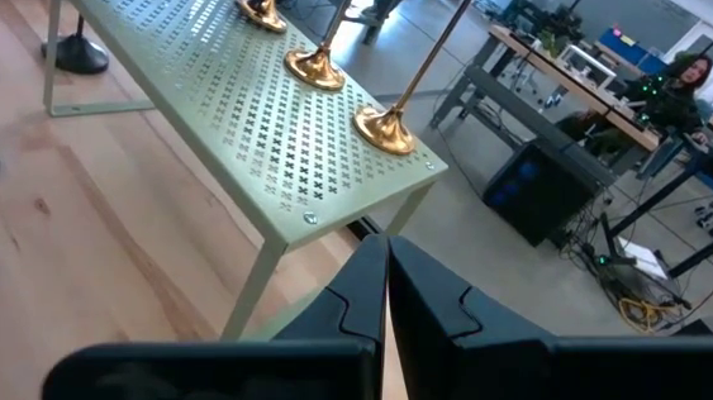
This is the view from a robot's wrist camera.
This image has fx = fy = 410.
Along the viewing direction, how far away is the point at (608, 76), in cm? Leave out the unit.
247.5

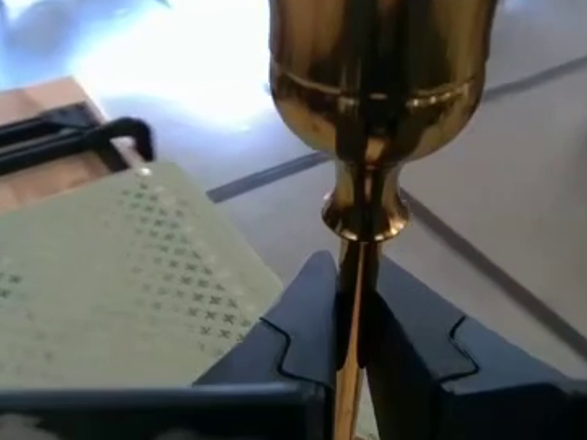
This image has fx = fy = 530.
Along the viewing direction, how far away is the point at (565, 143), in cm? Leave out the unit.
228.9

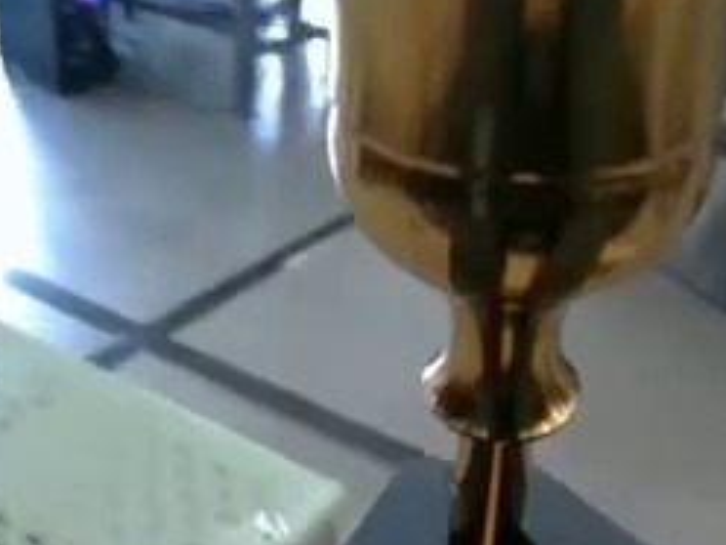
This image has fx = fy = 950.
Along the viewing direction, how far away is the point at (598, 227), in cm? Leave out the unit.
7.5

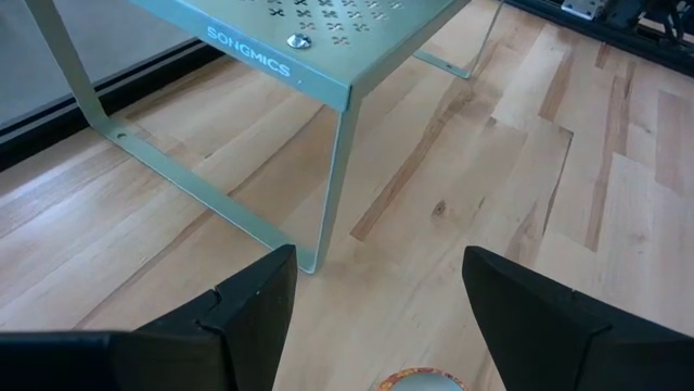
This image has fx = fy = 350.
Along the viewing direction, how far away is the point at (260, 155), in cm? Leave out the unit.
29.8

